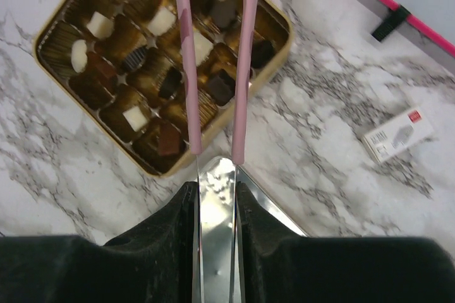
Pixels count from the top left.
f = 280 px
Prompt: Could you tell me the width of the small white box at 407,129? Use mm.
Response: 31mm

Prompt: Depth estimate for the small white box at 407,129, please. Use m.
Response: 0.250m

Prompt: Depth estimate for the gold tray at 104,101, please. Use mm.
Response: 268mm

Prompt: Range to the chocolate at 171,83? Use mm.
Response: 264mm

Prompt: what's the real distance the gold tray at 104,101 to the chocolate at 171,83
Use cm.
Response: 6.9cm

